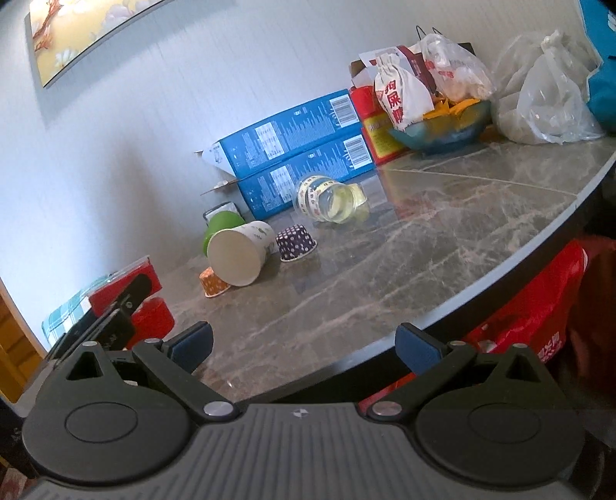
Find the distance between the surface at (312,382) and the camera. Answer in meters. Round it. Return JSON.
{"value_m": 0.16}
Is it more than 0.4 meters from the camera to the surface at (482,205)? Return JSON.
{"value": false}
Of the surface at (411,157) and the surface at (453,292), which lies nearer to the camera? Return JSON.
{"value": "surface at (453,292)"}
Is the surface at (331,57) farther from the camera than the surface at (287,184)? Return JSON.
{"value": true}
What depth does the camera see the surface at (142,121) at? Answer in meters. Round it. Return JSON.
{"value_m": 0.74}
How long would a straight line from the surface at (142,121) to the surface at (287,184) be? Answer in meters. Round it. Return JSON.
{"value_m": 0.56}
